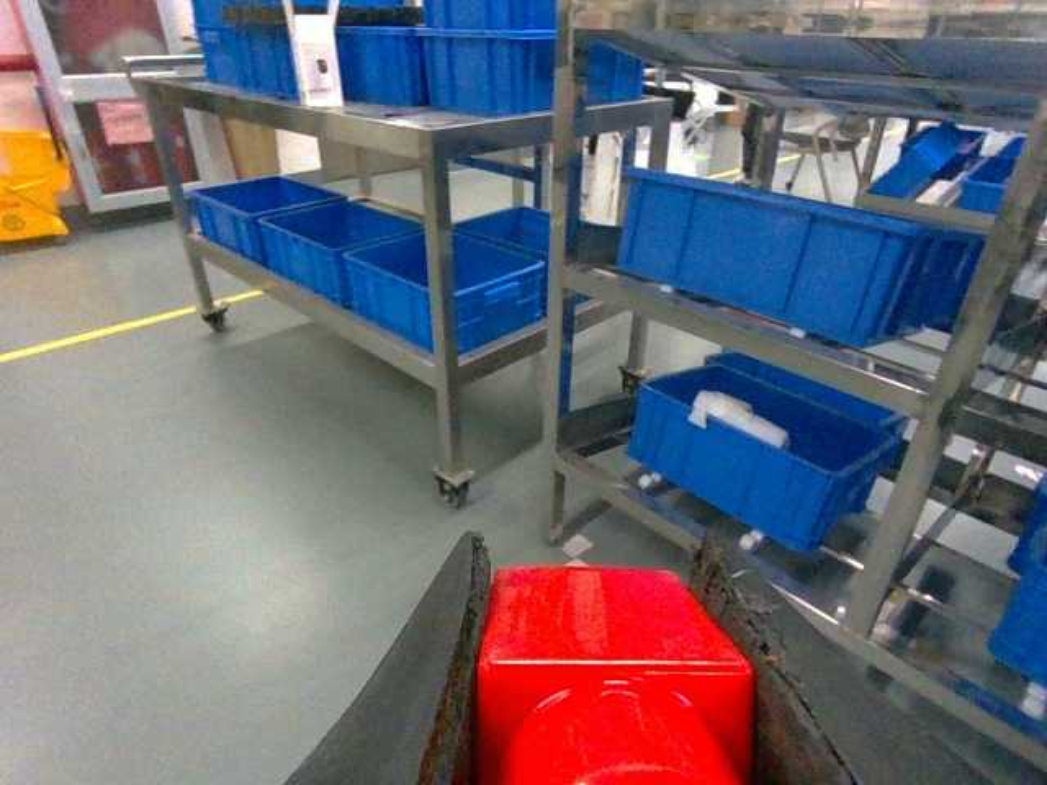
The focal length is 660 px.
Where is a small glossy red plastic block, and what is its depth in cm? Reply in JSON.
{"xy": [568, 628], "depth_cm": 8.2}
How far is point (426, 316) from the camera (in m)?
1.503
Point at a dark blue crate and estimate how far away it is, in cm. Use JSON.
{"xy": [306, 241], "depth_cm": 176.4}
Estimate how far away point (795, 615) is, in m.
0.078
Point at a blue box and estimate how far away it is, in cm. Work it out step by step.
Pixel: (853, 277)
Edges: (782, 321), (806, 199)
Apparent size = sqrt((806 - 782)**2 + (321 - 199)**2) = 124 px
Actual size ~ 17.4 cm
Distance = focal length * actual size / apparent size = 660 * 17.4 / 124 = 92.6 cm
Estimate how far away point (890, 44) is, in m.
0.769
